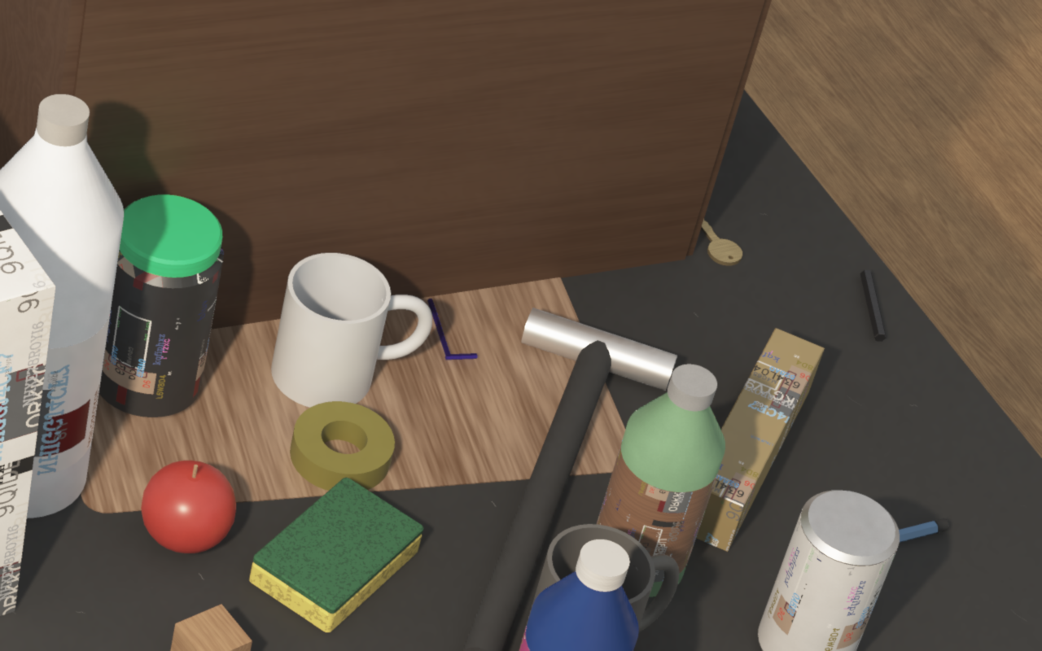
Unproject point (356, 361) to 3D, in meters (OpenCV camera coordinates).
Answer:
(-0.113, 0.025, 2.130)

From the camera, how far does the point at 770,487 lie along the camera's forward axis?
2.186 meters

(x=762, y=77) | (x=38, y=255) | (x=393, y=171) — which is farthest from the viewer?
(x=762, y=77)

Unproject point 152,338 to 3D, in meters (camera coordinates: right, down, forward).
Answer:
(-0.245, 0.008, 2.057)

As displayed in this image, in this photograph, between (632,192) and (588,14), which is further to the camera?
(632,192)

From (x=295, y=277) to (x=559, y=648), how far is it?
0.402 m

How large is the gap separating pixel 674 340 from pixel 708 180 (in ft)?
0.403

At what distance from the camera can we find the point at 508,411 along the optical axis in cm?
218.9

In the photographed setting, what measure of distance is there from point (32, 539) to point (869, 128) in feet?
5.933

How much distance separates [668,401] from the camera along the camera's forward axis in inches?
78.78

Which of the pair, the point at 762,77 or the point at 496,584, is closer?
the point at 496,584

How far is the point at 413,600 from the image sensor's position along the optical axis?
2.041m

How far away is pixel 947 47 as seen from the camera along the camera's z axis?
3779 millimetres

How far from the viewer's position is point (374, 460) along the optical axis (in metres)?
2.100

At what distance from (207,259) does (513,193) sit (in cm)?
28.1

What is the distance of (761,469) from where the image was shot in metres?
2.129

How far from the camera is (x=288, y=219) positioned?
7.036 feet
